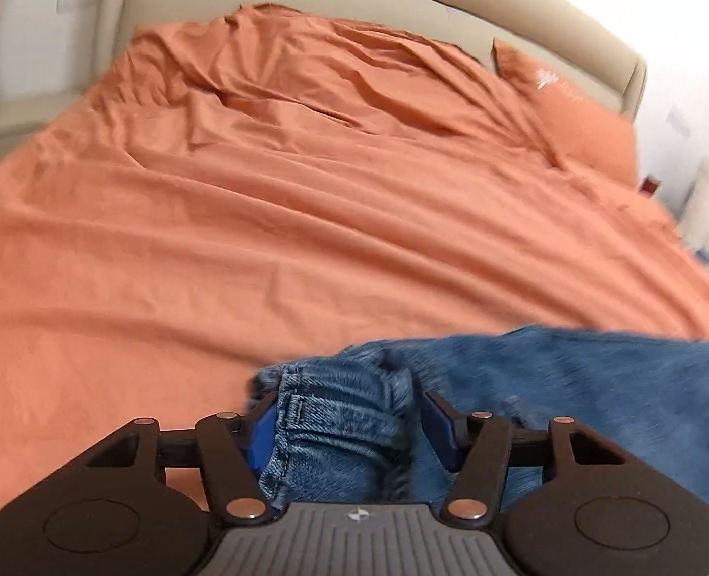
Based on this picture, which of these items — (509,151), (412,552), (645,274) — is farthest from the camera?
(509,151)

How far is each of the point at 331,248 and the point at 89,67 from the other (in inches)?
44.89

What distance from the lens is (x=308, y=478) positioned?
131mm

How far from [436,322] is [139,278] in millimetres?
212

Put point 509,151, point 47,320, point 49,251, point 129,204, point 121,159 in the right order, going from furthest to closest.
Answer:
1. point 509,151
2. point 121,159
3. point 129,204
4. point 49,251
5. point 47,320

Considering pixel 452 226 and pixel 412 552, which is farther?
pixel 452 226

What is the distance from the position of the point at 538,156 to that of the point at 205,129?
727 mm

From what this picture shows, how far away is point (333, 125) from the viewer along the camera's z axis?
0.541m

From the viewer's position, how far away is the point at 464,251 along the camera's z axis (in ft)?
1.123

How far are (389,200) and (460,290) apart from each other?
13.5 centimetres

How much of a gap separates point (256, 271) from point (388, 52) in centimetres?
65.1

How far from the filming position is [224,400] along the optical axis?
0.175 m

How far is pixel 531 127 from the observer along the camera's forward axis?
30.89 inches

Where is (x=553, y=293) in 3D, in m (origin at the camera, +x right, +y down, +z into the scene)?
(0.208, 0.003, 0.351)

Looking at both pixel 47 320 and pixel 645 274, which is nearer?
pixel 47 320

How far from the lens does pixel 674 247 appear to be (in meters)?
0.784

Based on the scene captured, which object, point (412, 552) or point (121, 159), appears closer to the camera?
point (412, 552)

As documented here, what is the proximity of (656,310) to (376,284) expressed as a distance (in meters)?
0.457

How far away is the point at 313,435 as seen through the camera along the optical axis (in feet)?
0.452

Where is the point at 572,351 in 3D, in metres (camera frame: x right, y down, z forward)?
(0.182, 0.051, 0.271)

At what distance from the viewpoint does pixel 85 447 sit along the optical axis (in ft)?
0.438

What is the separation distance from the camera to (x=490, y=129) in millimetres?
734

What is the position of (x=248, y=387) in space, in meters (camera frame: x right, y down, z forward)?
(-0.055, 0.051, 0.184)
